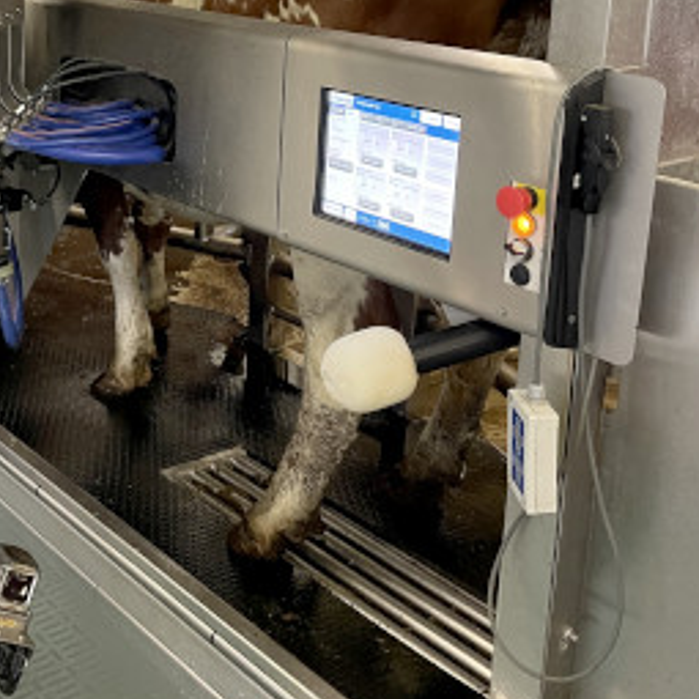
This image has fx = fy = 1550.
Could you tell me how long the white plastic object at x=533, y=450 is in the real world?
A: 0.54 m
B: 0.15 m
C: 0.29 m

B

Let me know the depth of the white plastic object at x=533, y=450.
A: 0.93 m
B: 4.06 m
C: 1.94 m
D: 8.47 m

C

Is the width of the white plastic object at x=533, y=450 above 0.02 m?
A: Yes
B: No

A

